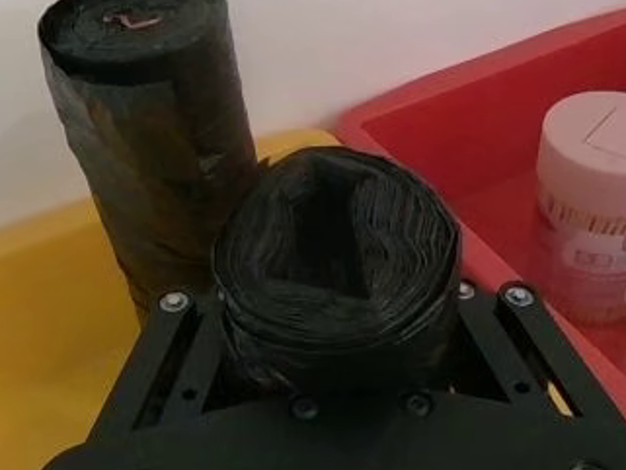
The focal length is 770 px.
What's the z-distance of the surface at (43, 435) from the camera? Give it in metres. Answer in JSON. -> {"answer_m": 0.285}
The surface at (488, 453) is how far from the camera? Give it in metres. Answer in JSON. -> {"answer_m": 0.118}
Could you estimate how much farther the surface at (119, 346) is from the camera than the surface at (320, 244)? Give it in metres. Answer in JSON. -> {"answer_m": 0.160}
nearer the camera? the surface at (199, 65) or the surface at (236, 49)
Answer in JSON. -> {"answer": "surface at (199, 65)"}
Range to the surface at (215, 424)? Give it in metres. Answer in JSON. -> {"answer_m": 0.124}
